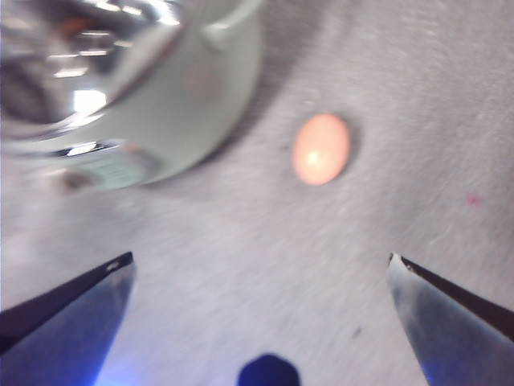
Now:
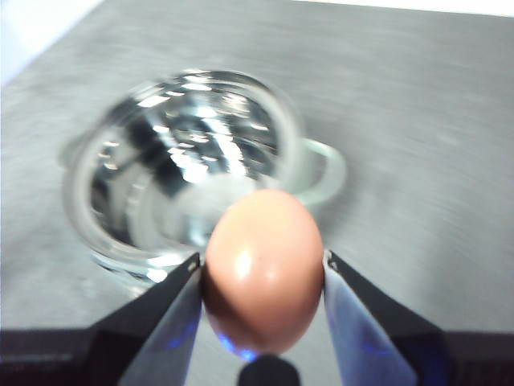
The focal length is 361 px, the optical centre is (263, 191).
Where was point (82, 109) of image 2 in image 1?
out of view
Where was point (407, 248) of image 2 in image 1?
[372, 76]
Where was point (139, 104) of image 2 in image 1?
out of view
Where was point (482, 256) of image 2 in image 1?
[461, 69]
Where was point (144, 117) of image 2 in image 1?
out of view
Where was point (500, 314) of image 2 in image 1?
[479, 134]
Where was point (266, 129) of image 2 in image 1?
out of view
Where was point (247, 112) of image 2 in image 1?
out of view
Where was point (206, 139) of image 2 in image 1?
out of view
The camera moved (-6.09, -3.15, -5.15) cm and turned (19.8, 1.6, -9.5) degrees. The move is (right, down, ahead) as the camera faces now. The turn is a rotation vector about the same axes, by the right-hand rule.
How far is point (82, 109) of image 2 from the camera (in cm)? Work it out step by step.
Match in image 1: out of view, so can't triangulate
Depth ≈ 64.3 cm
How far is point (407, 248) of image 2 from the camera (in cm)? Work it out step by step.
Match in image 1: (372, 76)
Lens distortion: small
Corrected for the turn = (372, 76) rotated by (-19.8, -1.6, 9.5) degrees = (364, 222)
Parallax in x = 364 - 407 = -43 px
Pixels from centre = 364 - 263 = 101 px
Depth = (focal length · move right - pixels from centre · move ahead) / parallax = (361 · (-6.09) - 101 · (-5.15)) / (-43) = (-2198.49 - (-520.15)) / (-43) = -1678.34 / (-43) = 39.0 cm
